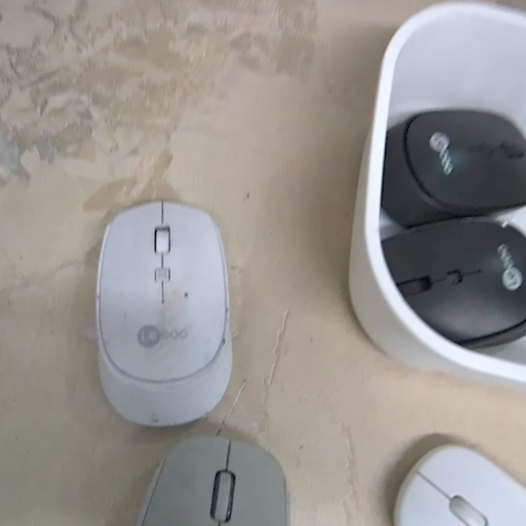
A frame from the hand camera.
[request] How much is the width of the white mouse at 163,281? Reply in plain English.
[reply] The width of the white mouse at 163,281 is 5.4 cm.
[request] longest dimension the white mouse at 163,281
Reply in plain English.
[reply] Physically, the white mouse at 163,281 is about 9.4 cm in length.
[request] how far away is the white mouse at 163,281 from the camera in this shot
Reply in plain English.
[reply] The range from the camera to the white mouse at 163,281 is 20.6 cm.
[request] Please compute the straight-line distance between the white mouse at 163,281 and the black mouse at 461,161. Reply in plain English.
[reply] From the white mouse at 163,281 to the black mouse at 461,161 it is 14.8 cm.
